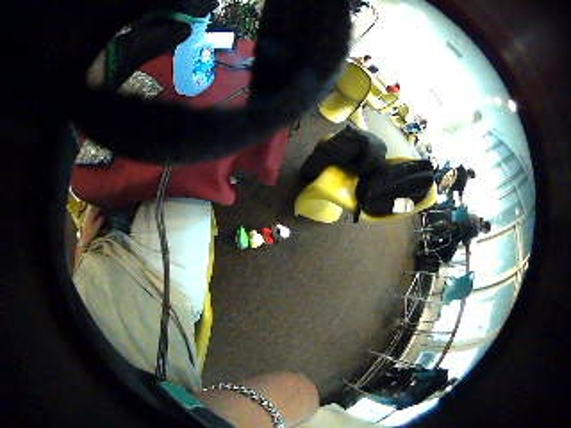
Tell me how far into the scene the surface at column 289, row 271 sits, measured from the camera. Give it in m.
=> 0.91 m
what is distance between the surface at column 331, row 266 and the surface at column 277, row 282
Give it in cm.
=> 43 cm
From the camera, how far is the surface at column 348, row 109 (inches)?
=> 50 in
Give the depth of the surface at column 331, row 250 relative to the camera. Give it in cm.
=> 101 cm
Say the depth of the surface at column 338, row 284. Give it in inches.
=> 38 in
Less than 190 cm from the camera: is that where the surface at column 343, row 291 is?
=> Yes
